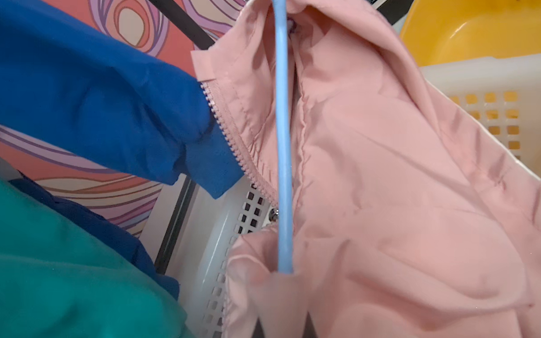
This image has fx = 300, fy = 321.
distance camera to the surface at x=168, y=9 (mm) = 377
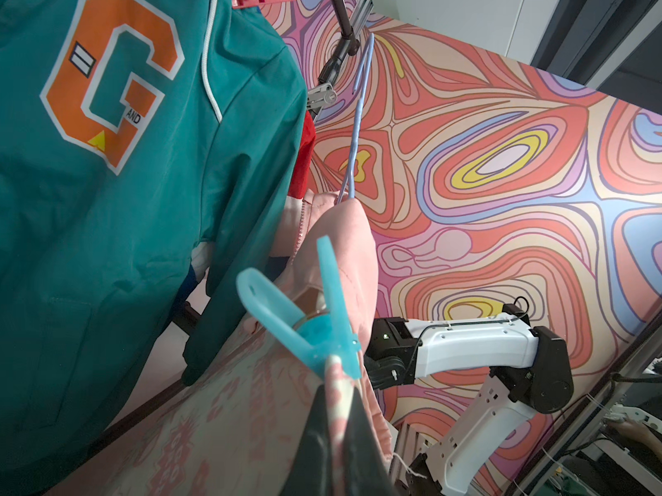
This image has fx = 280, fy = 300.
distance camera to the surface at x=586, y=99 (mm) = 646
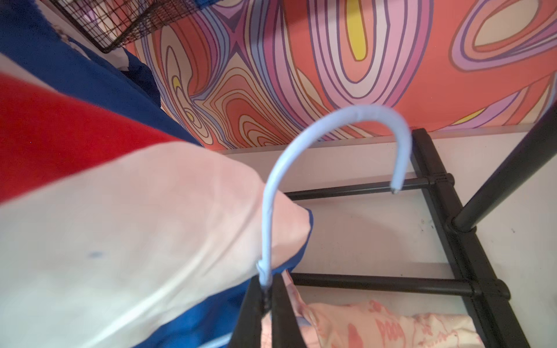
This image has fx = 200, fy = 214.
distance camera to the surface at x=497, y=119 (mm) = 391
